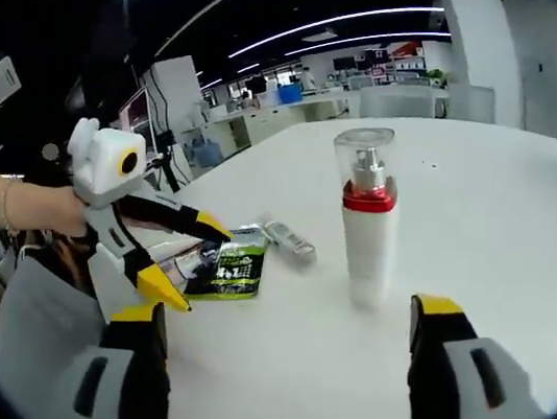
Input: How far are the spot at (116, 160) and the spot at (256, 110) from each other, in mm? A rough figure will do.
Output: 3080
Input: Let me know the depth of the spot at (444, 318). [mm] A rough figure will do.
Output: 62
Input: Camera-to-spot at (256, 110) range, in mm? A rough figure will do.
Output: 2904
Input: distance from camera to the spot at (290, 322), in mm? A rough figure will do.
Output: 207
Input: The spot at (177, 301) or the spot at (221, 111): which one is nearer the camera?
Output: spot at (177, 301)
